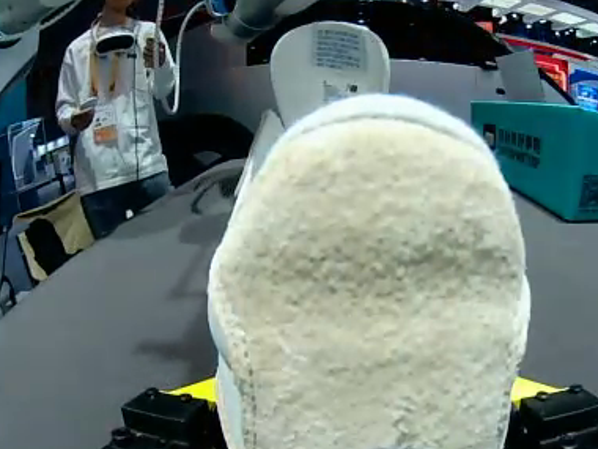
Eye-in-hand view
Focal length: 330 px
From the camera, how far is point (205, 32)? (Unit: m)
2.383 metres
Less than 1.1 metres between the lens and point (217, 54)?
no
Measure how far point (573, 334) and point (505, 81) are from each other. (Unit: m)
0.848 metres
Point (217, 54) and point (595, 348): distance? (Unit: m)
2.834 metres
